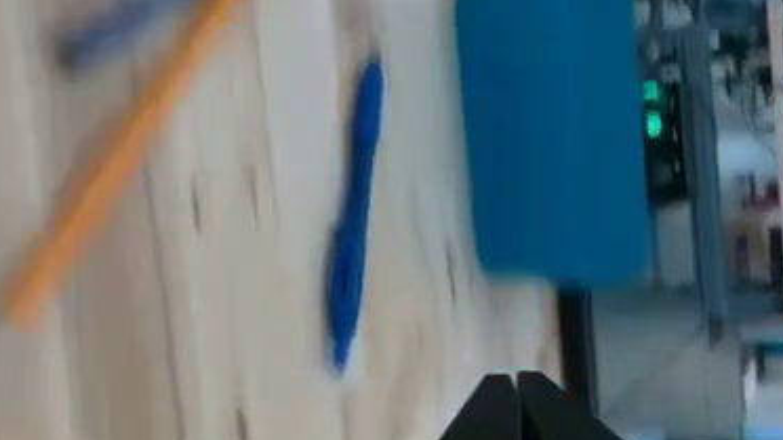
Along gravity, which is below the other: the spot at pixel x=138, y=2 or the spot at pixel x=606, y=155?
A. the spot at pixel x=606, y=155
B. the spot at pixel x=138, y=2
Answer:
B. the spot at pixel x=138, y=2
